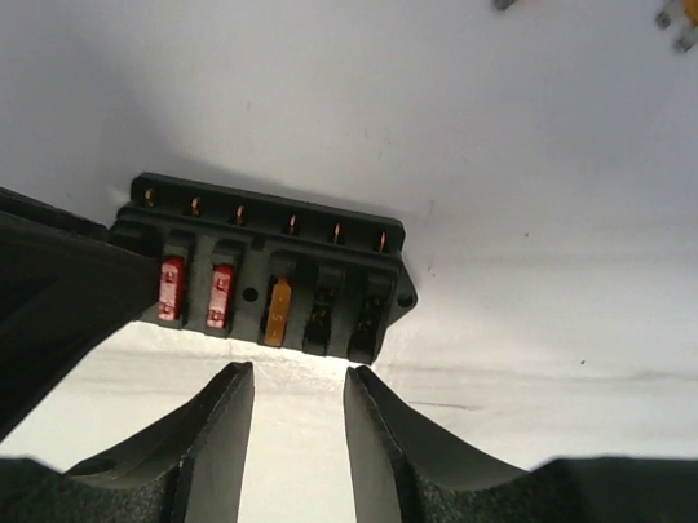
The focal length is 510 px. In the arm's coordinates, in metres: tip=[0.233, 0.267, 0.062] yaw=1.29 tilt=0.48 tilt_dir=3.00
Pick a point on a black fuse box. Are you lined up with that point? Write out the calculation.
Black fuse box: pixel (265, 270)
Where the gripper would land: (298, 329)
Offset right in the image ≈ -0.010 m
Offset up in the image ≈ 0.022 m
Image right, in the arm's axes = (cos(yaw), sin(yaw)) = (cos(1.29), sin(1.29)) = (0.277, 0.961)
Image up, in the arm's axes = (-sin(yaw), cos(yaw)) = (-0.961, 0.277)
Move = offset right · image right + offset up · image up = -0.010 · (0.277, 0.961) + 0.022 · (-0.961, 0.277) = (-0.024, -0.004) m
Target = tip + move = (0.233, 0.267) + (-0.024, -0.004) = (0.209, 0.263) m
Distance to move = √((-0.024)² + (-0.004)²) = 0.024 m
Lined up (within 0.02 m)? 0.024 ≥ 0.02, so no
